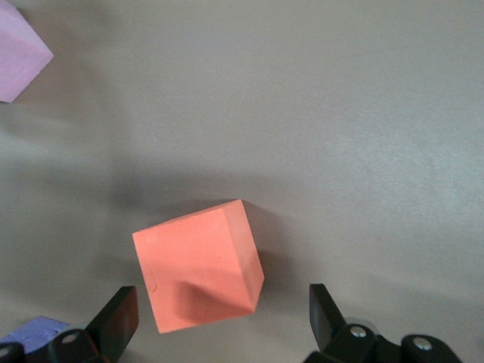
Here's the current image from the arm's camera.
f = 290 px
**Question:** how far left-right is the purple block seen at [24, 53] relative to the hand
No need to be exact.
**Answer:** Left: 16 centimeters.

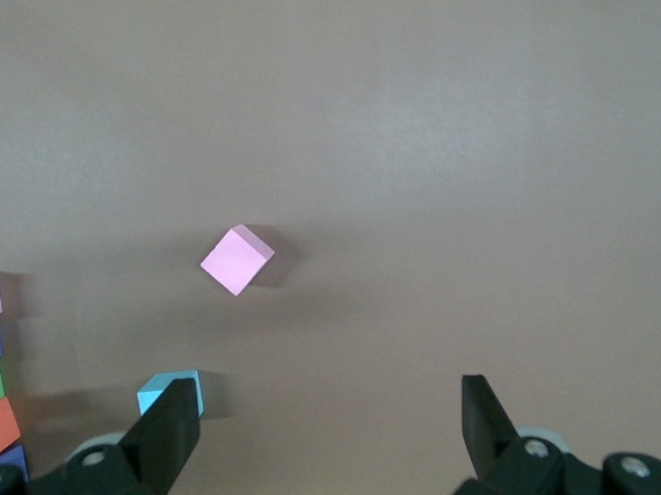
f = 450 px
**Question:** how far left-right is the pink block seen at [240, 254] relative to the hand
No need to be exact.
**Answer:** Left: 13 centimeters.

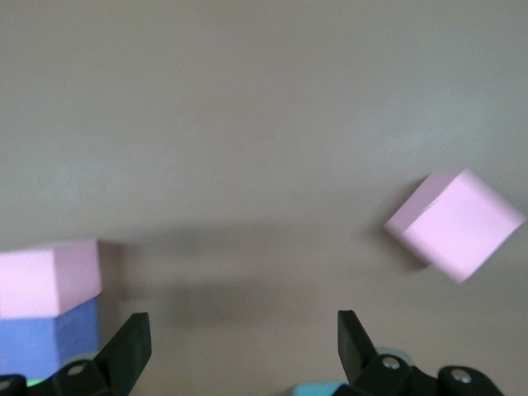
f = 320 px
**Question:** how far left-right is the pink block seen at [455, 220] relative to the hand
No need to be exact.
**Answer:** Right: 16 centimeters.

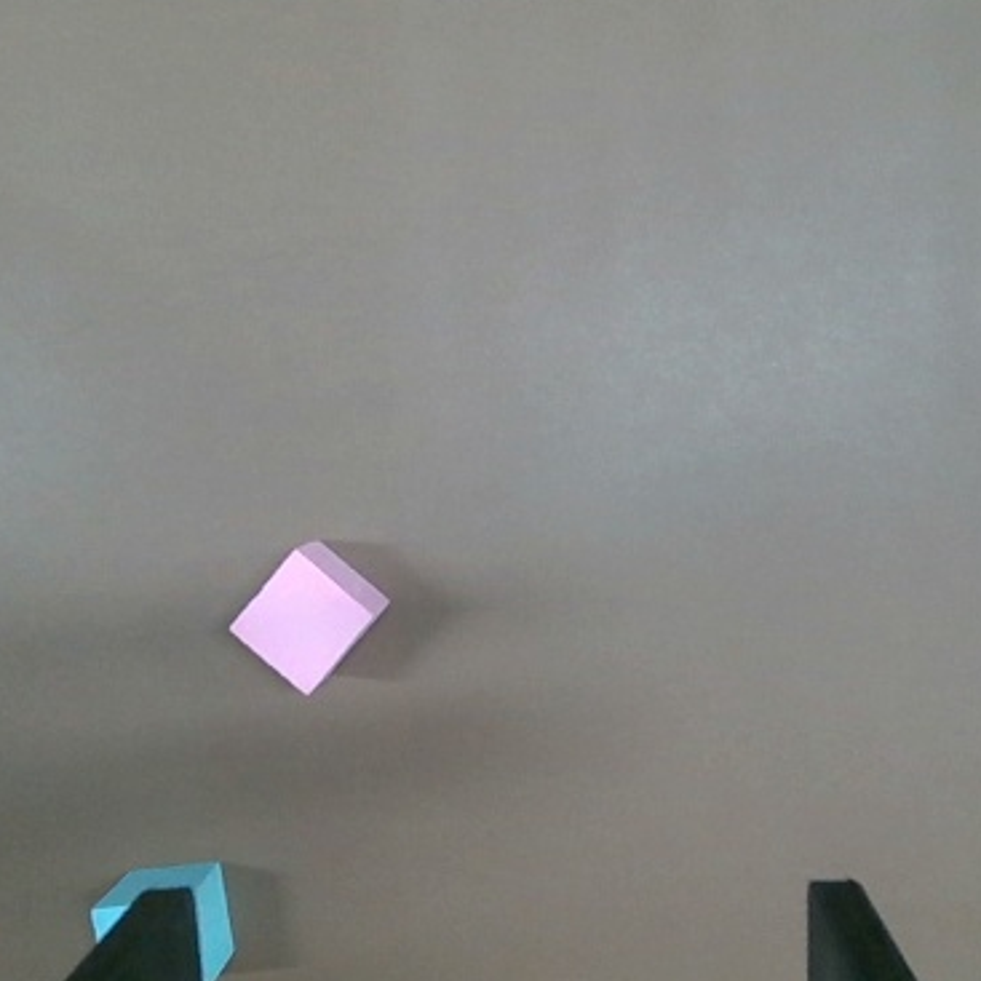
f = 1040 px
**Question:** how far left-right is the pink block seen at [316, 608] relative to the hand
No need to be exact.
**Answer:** Left: 13 centimeters.

